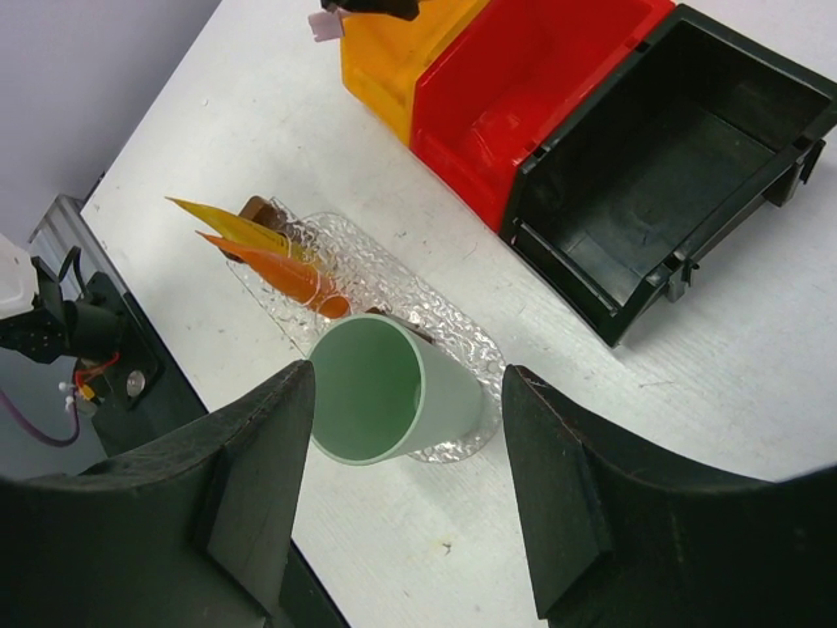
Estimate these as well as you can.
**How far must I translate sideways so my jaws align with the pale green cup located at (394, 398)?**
The side-to-side move that centers the gripper on the pale green cup located at (394, 398) is 1.3 cm left.

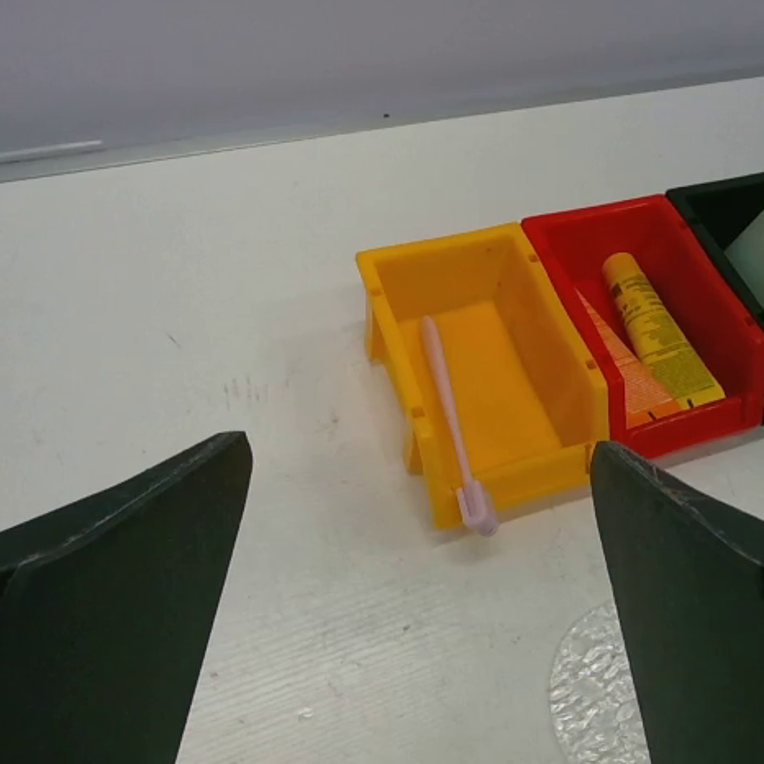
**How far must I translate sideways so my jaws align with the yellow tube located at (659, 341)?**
The side-to-side move that centers the gripper on the yellow tube located at (659, 341) is 15.8 cm right.

